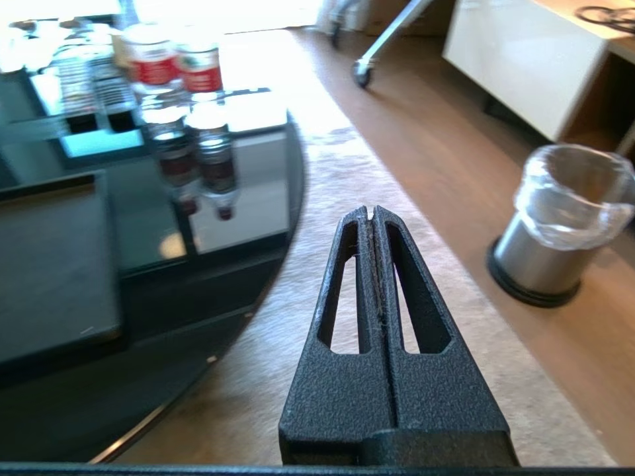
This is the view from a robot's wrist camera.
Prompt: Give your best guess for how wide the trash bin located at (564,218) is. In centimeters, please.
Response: Approx. 19.6 centimeters.

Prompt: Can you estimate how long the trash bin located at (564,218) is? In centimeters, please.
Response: Approx. 36.6 centimeters.

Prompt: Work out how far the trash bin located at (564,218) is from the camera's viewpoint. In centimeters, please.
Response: Approx. 81.8 centimeters.

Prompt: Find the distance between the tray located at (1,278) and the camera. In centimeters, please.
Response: Approx. 44.2 centimeters.

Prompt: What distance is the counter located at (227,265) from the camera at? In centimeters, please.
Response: Approx. 47.2 centimeters.

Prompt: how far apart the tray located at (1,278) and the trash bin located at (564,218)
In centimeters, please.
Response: Approx. 87.3 centimeters.

